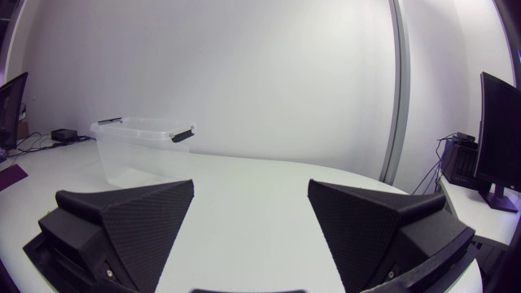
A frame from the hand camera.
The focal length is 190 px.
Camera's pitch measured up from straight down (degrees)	76
